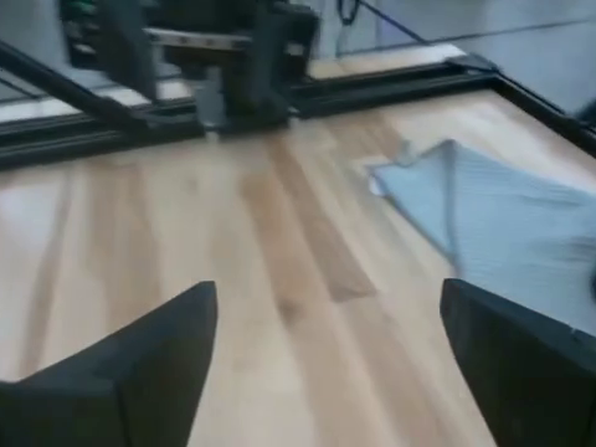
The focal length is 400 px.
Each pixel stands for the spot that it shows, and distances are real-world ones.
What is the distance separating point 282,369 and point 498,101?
0.490m

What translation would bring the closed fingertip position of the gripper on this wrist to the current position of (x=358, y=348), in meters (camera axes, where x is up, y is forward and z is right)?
(-0.071, 0.184, 0.035)

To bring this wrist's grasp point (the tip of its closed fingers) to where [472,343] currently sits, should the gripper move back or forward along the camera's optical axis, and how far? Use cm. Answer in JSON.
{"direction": "back", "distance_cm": 1.8}

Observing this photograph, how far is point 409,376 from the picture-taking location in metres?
0.276

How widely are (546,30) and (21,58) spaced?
4024mm

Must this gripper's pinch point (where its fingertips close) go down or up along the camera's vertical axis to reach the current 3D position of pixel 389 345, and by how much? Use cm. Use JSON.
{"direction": "down", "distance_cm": 7.0}

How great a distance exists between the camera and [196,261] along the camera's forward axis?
0.356 metres

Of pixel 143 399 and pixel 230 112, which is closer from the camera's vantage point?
pixel 143 399

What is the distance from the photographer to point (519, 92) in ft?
1.824

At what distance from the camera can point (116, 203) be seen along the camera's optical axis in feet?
1.367

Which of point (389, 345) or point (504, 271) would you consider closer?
point (389, 345)

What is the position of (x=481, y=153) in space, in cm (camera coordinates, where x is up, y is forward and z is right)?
(7.6, 44.3, 20.0)

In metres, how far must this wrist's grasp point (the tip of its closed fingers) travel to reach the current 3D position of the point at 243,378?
0.195

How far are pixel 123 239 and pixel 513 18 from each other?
162.97 inches

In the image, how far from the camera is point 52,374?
0.060 m

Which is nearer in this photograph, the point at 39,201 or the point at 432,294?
the point at 432,294

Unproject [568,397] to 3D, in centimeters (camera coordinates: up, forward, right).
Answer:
(-2.8, 6.4, 4.3)

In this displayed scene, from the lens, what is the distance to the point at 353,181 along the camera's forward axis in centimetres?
43.6

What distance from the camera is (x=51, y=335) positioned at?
302 millimetres

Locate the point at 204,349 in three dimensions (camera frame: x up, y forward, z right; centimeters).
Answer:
(-2.9, 9.3, -2.2)

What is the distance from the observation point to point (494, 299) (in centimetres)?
9.0

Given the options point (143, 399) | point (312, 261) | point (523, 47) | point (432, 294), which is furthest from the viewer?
point (523, 47)

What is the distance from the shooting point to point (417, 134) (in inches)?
19.85

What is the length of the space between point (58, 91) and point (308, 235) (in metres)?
0.310

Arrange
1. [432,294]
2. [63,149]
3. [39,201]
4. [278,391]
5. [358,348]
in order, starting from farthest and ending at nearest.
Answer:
[63,149]
[39,201]
[432,294]
[358,348]
[278,391]

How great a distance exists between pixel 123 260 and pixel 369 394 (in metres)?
0.237
